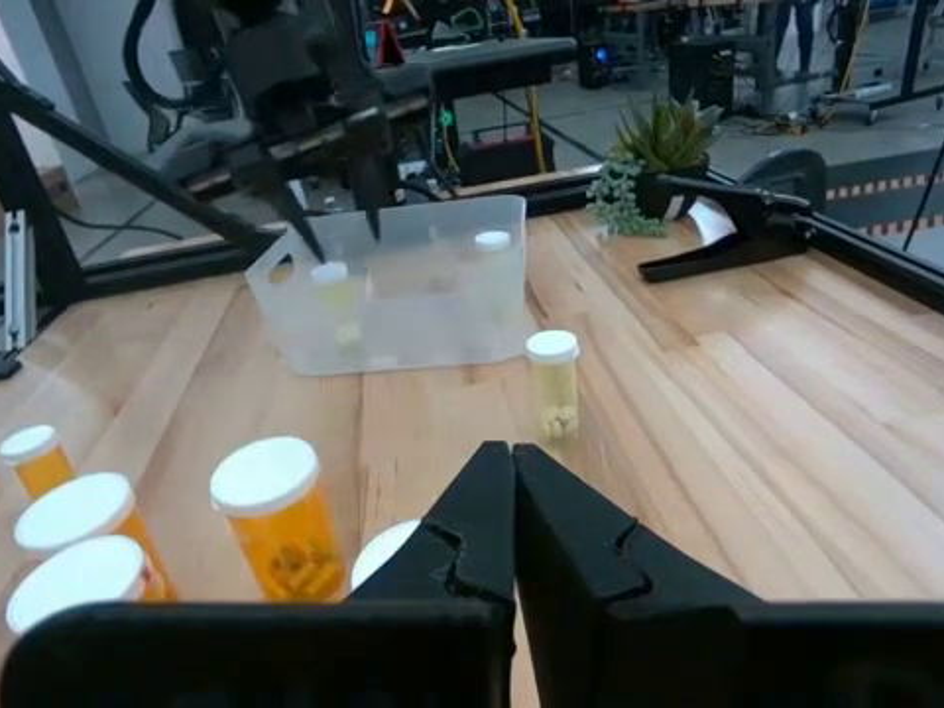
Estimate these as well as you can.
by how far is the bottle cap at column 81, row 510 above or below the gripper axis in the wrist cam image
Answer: 3.8 inches down
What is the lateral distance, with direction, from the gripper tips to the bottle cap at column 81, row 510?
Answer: 6.5 inches left
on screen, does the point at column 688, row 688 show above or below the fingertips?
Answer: below
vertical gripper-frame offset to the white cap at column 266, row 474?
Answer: 3.3 inches down
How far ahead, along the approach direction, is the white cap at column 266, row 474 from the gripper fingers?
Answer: 5.3 inches
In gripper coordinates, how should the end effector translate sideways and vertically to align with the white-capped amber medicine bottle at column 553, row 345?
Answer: 1.6 inches right, then 2.2 inches down
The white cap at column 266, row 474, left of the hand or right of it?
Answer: left
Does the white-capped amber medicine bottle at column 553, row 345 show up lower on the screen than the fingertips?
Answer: no
